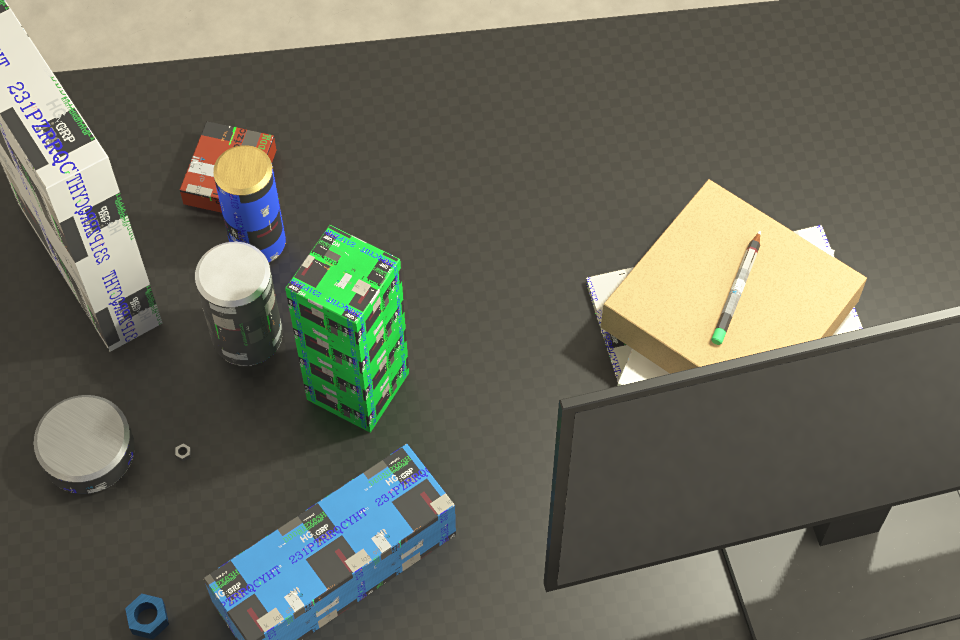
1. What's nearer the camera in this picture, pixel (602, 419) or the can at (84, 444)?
pixel (602, 419)
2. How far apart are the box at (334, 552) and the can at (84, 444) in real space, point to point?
roughly 0.26 meters
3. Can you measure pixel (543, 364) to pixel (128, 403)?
roughly 0.38 meters
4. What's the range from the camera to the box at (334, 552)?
roughly 1.54 meters
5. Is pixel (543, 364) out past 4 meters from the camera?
no
